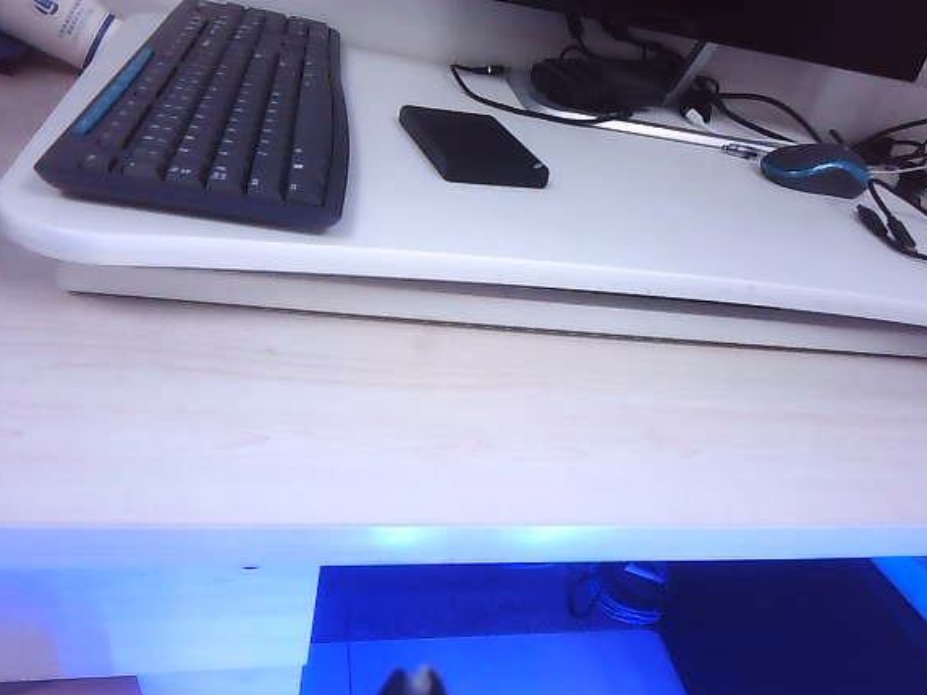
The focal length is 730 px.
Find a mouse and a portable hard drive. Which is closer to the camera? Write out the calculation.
Mouse: pixel (816, 168), depth ≈ 65.0 cm
Portable hard drive: pixel (469, 149), depth ≈ 52.8 cm
Comparison: 52.8 < 65.0
Closer to the camera: portable hard drive
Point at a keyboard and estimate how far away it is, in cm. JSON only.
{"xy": [219, 122], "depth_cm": 43.3}
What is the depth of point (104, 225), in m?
0.349
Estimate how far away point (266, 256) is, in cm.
37.4
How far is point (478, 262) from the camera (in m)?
0.416
